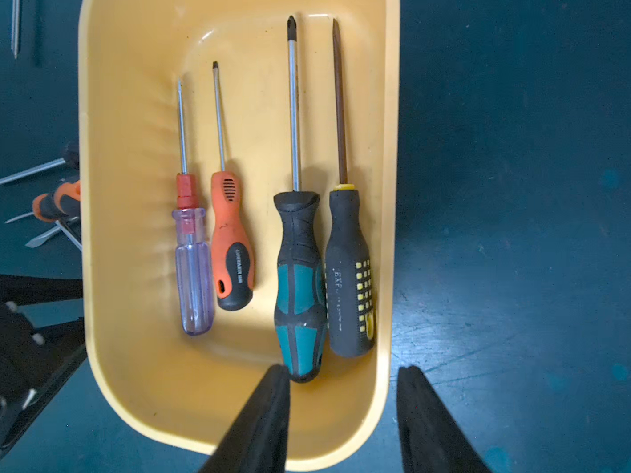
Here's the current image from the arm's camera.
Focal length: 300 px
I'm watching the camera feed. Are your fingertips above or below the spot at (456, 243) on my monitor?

below

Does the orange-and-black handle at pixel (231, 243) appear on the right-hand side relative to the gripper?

no

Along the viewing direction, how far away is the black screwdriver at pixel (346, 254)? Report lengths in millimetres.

roughly 179 mm

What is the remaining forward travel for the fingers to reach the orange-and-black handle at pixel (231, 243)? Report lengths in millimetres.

roughly 106 mm

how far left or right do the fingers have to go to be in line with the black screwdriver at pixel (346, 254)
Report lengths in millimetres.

right 5 mm

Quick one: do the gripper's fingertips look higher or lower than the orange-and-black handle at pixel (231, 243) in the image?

lower

